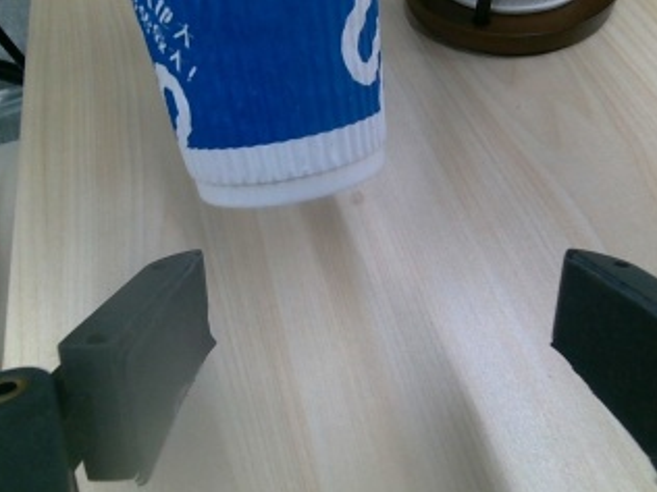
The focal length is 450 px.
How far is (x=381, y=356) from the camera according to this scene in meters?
0.159

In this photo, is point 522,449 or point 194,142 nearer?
point 194,142

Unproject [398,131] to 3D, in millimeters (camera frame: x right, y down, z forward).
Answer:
(32, -52, 204)

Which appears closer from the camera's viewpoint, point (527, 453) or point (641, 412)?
point (641, 412)

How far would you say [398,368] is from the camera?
0.512 feet

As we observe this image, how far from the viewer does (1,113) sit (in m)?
1.271

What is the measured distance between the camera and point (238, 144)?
10.6 cm

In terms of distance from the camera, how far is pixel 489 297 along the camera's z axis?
16.3 cm

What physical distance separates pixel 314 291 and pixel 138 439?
0.108 m

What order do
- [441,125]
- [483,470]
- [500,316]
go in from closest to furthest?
[483,470] < [500,316] < [441,125]

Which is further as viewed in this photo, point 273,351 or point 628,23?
point 628,23

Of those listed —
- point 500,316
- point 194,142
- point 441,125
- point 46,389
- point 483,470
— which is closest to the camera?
point 46,389

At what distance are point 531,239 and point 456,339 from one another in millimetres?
50

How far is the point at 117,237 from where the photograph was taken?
0.196 meters

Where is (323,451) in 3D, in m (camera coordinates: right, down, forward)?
(-0.002, 0.067, 0.147)

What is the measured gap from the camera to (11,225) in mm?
306

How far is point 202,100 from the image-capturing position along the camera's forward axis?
0.340 feet

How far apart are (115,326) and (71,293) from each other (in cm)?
13.7

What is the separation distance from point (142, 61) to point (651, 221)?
0.256 metres

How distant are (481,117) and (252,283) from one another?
12.5cm

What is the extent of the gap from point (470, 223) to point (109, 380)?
0.146 meters

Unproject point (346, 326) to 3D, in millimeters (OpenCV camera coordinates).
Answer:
(7, 30, 165)

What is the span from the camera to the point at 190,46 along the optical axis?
99 millimetres
